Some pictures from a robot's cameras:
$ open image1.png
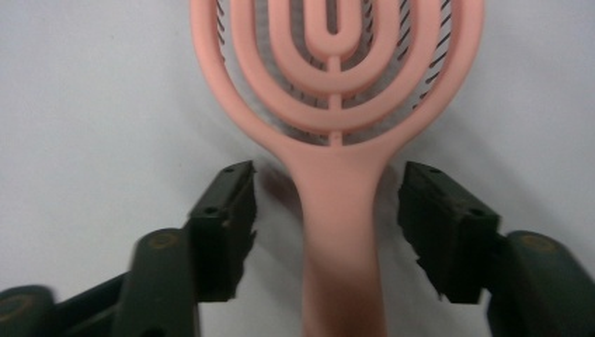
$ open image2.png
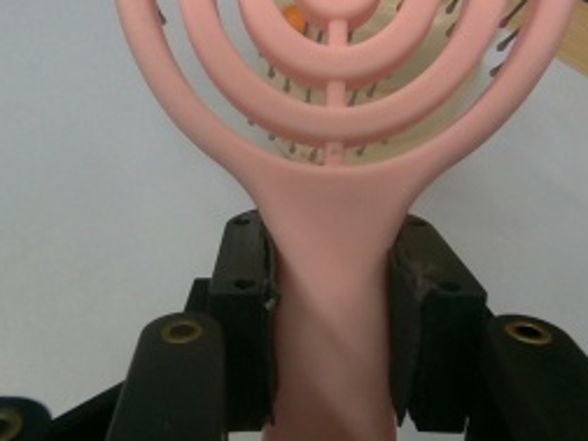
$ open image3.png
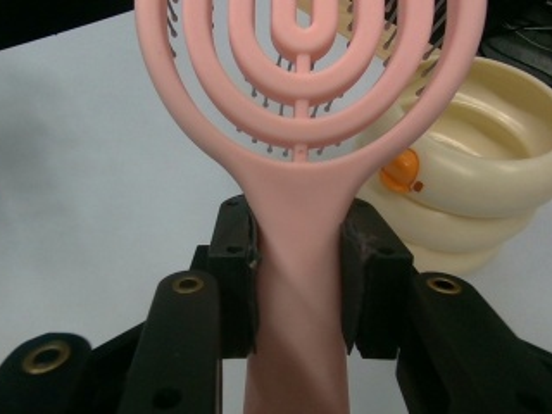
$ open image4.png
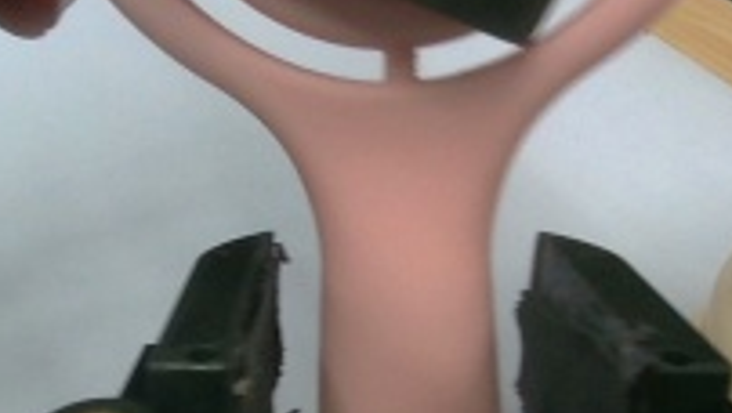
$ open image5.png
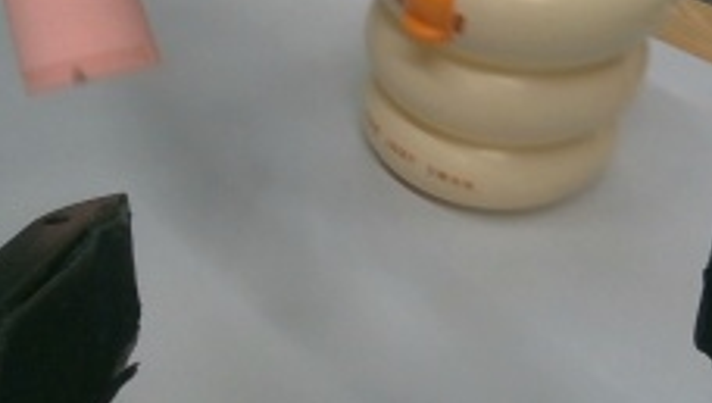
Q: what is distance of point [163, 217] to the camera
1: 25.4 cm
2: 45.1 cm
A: 1
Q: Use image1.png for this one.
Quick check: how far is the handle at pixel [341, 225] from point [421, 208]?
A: 2.2 cm
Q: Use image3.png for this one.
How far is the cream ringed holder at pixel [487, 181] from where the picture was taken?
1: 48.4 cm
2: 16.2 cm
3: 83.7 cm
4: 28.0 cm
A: 2
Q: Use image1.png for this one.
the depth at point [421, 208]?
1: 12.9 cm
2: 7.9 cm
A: 2
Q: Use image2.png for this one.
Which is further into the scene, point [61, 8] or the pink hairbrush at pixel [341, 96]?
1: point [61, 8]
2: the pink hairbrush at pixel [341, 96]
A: 1
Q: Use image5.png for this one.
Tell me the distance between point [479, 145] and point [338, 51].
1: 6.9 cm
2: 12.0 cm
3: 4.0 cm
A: 2
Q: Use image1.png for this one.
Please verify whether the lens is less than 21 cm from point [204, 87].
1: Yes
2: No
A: 1
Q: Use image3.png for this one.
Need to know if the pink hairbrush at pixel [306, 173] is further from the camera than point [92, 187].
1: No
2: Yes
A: 1
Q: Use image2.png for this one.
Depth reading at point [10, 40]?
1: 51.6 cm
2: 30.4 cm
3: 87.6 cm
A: 2
